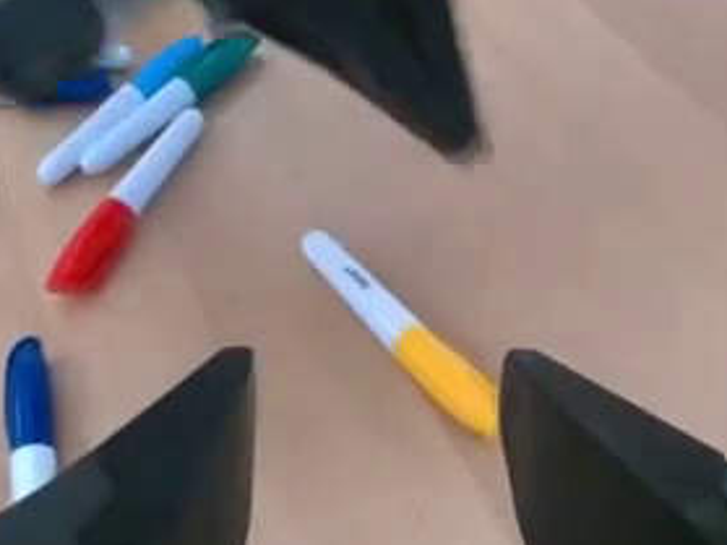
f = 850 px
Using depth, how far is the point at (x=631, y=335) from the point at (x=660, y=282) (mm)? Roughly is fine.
around 22 millimeters

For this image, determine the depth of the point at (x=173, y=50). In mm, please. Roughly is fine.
around 333 millimeters

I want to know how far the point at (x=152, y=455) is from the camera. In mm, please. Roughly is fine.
around 74 millimeters

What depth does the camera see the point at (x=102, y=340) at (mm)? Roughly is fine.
around 265 millimeters

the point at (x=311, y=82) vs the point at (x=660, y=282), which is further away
the point at (x=311, y=82)

